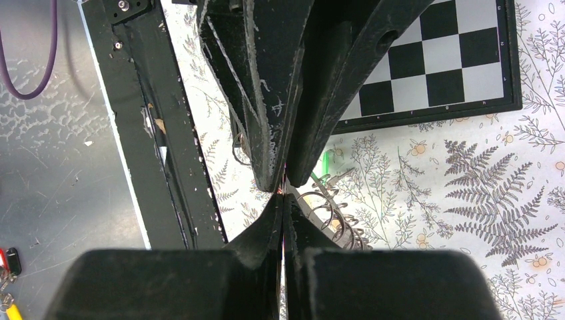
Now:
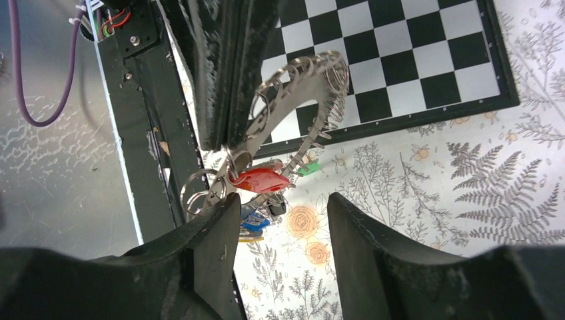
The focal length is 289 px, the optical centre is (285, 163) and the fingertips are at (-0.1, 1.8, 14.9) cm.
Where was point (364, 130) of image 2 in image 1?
[365, 123]
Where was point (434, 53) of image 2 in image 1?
[444, 48]
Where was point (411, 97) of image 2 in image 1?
[415, 92]
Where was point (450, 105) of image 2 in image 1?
[452, 104]
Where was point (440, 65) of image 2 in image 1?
[448, 61]
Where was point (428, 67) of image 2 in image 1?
[435, 62]
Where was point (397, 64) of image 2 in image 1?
[404, 56]
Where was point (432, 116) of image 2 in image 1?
[433, 114]
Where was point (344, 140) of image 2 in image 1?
[344, 132]
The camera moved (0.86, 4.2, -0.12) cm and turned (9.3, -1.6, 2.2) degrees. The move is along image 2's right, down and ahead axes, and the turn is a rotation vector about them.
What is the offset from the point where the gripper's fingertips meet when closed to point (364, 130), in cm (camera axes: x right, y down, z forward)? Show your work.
Same point in image 1: (365, 123)
Lens distortion: small
Without the rotation = (365, 123) rotated by (-9.3, 1.6, -2.2) degrees = (372, 167)
Disparity in y = 167 - 130 = 37 px
Pixels from centre = 167 - 163 = 4 px
Depth = (focal length · move down - pixels from centre · move ahead) / disparity = (289 · 4.2 - 4 · (-0.12)) / 37 = (1213.8 - (-0.48)) / 37 = 1214.28 / 37 = 32.8 cm
Right of the camera = (x - centre x) · depth / focal length = (364 - 285) · 32.8 / 289 = 9.0 cm
Down from the camera = (y - centre y) · depth / focal length = (130 - 163) · 32.8 / 289 = -3.7 cm
From the fingertips = (right, down, depth) - fingertips = (9.0, -3.7, 32.8) - (-0.1, 1.8, 14.9) = (9.1, -5.5, 17.9) cm
Between the fingers? no
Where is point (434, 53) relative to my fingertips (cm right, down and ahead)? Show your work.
Same point in image 1: (444, 48)
Lens distortion: small
Without the rotation = (444, 48) rotated by (-9.3, 1.6, -2.2) degrees = (443, 92)
Disparity in y = 92 - 53 = 39 px
Pixels from centre = 92 - 163 = -71 px
Depth = (focal length · move down - pixels from centre · move ahead) / disparity = (289 · 4.2 - (-71) · (-0.12)) / 39 = (1213.8 - 8.52) / 39 = 1205.28 / 39 = 30.9 cm
Right of the camera ≈ 16.2 cm
Down from the camera ≈ -11.8 cm
From the fingertips = (right, down, depth) - fingertips = (16.2, -11.8, 30.9) - (-0.1, 1.8, 14.9) = (16.3, -13.6, 16.0) cm
Between the fingers? no
